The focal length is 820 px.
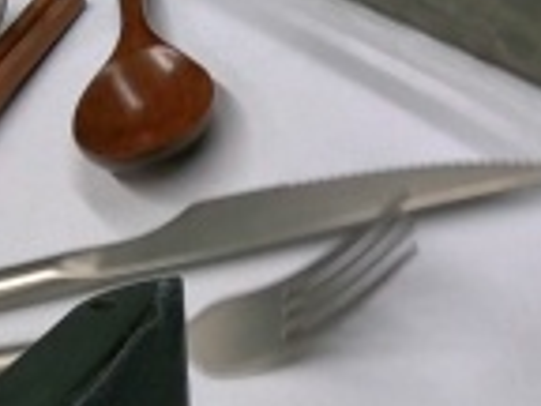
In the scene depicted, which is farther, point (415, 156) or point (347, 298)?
point (415, 156)

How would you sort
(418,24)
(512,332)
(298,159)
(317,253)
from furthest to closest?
(418,24) → (298,159) → (317,253) → (512,332)

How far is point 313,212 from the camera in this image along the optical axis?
0.676 ft

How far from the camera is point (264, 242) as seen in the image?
20.4 cm

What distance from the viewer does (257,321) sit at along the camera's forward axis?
0.617 ft

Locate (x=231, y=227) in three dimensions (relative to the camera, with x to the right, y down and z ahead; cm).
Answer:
(-0.9, 0.6, 21.1)

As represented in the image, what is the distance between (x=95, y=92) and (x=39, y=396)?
0.194 meters

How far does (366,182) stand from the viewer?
20.9 cm

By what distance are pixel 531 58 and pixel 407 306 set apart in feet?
0.276

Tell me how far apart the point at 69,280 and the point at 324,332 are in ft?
0.225

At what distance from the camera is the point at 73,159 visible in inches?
10.18

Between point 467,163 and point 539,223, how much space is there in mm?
24

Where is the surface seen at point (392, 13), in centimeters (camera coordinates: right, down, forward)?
(4.0, -6.1, 26.6)

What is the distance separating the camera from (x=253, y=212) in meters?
0.213

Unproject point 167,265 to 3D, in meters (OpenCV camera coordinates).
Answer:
(-0.025, 0.016, 0.209)

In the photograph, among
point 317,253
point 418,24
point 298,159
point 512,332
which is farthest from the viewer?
point 418,24

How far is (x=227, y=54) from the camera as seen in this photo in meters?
0.280

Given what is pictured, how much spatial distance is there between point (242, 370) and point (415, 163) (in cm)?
7.4

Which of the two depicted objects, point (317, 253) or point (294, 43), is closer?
point (317, 253)

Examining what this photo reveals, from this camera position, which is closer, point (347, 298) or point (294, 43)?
point (347, 298)

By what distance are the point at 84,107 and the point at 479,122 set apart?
0.115 metres

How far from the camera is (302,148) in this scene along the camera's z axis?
234 millimetres

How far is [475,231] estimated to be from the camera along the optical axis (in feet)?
0.641
